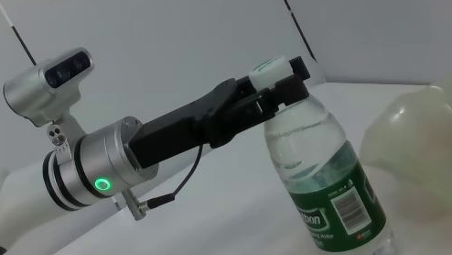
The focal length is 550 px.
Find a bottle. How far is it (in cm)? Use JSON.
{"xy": [314, 157], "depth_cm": 41.2}
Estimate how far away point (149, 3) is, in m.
0.85
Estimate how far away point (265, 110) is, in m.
0.41
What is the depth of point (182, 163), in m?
0.88
